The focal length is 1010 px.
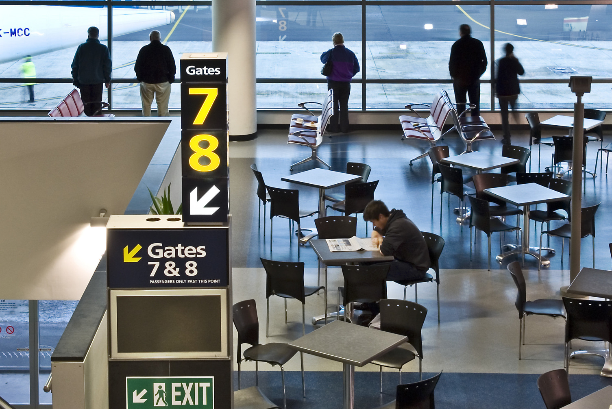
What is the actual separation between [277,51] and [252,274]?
8.97 metres

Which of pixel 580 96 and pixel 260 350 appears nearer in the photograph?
pixel 260 350

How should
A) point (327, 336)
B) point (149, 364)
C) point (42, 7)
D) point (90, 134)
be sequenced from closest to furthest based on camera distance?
1. point (149, 364)
2. point (327, 336)
3. point (90, 134)
4. point (42, 7)

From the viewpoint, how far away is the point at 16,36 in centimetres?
1759

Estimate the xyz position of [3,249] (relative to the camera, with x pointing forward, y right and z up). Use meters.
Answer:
(11.86, -3.57, -0.54)

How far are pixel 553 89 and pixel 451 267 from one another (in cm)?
903

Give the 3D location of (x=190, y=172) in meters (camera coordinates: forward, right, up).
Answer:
(5.52, -0.63, 0.18)

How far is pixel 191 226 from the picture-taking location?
5.61m

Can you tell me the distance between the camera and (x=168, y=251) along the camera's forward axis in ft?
18.6

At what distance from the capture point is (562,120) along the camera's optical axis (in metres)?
14.3

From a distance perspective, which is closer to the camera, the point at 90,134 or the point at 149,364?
the point at 149,364

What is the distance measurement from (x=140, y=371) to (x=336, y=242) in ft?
10.7

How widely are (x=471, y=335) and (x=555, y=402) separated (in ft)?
7.30

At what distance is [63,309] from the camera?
20442 mm

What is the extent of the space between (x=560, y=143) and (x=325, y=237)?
15.6 ft

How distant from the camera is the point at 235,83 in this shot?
1577cm

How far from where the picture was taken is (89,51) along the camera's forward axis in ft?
47.3

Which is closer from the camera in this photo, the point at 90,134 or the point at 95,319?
the point at 95,319

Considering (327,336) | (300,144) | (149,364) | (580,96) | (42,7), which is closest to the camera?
(149,364)

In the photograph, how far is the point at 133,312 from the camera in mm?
5746

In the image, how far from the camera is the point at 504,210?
10549 mm

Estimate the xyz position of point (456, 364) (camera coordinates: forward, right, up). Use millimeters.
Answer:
(8072, 1176, -1252)

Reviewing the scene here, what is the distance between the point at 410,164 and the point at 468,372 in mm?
6714
